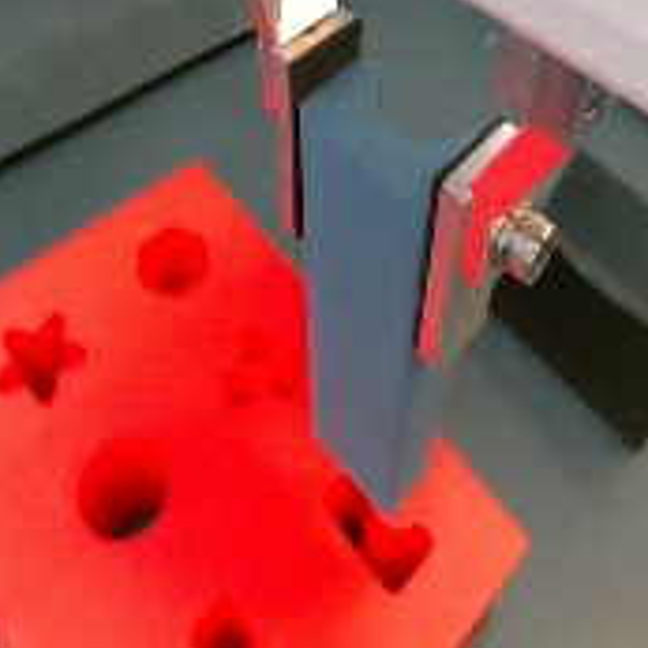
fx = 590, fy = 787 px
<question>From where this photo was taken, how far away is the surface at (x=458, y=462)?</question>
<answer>Approximately 24.7 cm</answer>
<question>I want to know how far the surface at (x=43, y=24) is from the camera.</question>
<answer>Approximately 39.4 cm</answer>
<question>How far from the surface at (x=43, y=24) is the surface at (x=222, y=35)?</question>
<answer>Approximately 12.9 cm</answer>
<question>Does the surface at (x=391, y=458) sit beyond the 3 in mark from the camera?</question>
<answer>Yes</answer>
